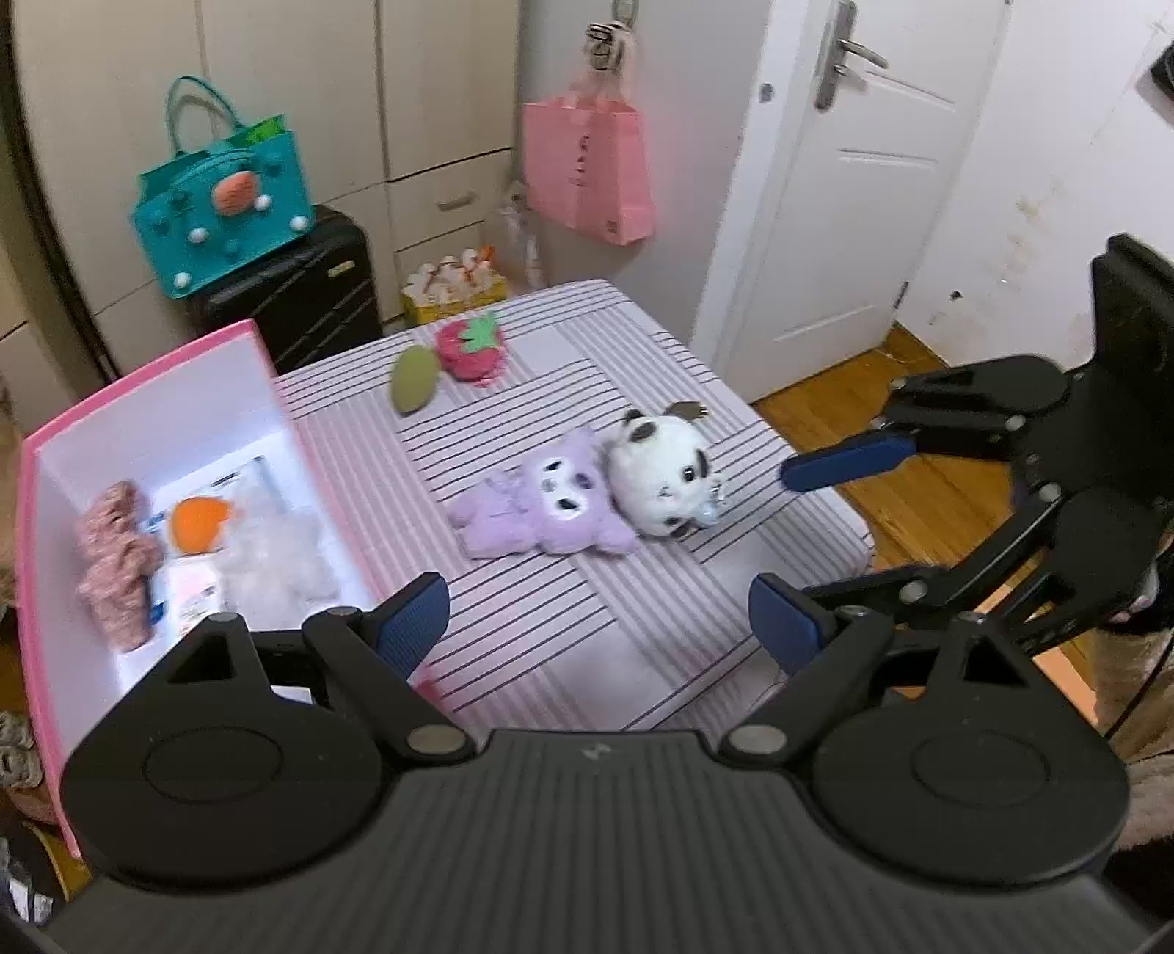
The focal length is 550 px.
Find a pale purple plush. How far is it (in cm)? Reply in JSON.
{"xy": [552, 505], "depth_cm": 32.7}
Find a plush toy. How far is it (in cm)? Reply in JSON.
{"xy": [662, 481], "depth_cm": 32.1}
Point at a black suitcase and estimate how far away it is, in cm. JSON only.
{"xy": [312, 303], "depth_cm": 84.6}
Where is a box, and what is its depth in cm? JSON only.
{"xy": [202, 409], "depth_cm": 31.7}
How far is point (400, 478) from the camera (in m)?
0.372
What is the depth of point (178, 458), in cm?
32.4
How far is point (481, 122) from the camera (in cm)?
107.0
